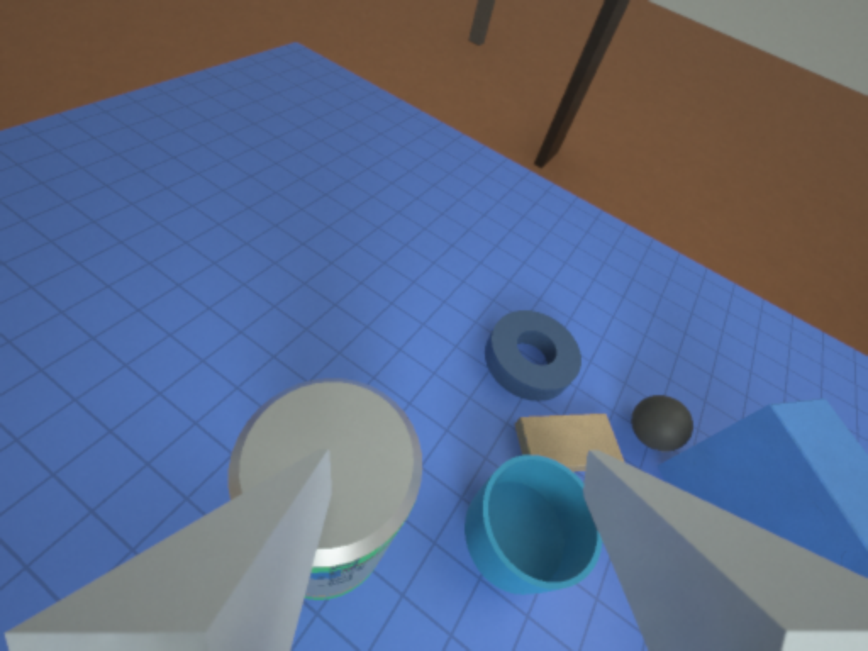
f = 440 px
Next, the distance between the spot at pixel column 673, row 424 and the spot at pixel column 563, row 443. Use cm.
about 7 cm
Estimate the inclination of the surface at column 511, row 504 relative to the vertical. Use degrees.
about 90°
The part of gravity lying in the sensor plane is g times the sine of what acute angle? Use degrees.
about 38°
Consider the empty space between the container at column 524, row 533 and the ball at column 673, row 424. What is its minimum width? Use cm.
about 8 cm
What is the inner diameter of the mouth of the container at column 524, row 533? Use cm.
about 6 cm
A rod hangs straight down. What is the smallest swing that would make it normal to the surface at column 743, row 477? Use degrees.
about 90°
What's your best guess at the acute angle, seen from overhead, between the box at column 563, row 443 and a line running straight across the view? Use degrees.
about 8°
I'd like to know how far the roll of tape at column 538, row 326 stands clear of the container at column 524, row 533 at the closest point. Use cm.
about 6 cm
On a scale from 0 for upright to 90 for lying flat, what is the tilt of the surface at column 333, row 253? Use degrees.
about 90°
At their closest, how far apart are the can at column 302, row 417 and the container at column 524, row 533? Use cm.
about 5 cm
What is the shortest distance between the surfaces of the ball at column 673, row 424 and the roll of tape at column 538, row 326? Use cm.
about 5 cm
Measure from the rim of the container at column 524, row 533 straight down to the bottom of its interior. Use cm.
about 4 cm
